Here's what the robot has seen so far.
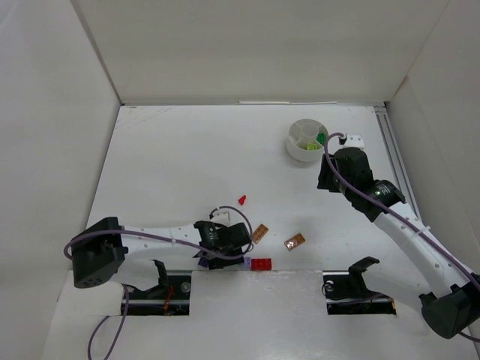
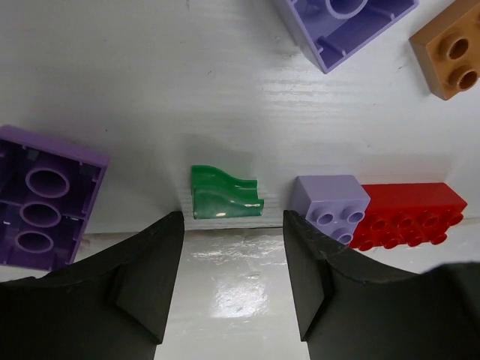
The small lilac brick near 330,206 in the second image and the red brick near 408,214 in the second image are 51 millimetres apart.
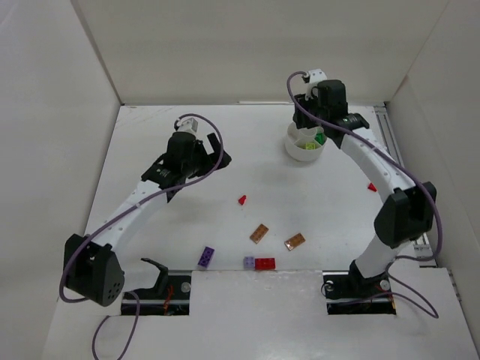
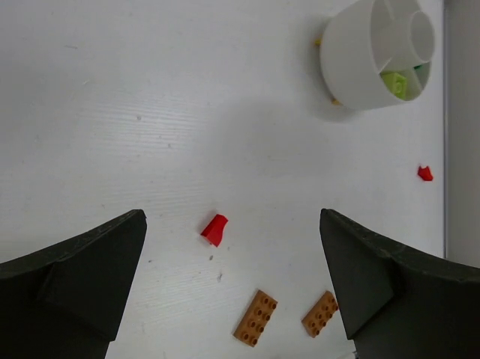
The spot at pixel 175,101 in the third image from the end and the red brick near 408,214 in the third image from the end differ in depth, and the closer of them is the spot at pixel 175,101 in the third image from the end.
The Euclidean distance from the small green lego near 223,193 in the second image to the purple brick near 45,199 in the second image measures 68 millimetres.
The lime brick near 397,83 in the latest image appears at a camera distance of 392 millimetres.
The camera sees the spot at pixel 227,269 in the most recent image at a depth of 352 millimetres.
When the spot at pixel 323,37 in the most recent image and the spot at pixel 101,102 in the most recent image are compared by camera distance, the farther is the spot at pixel 323,37 in the most recent image.
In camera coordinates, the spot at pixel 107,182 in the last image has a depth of 280 millimetres.
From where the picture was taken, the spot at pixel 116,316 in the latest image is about 117 millimetres away.
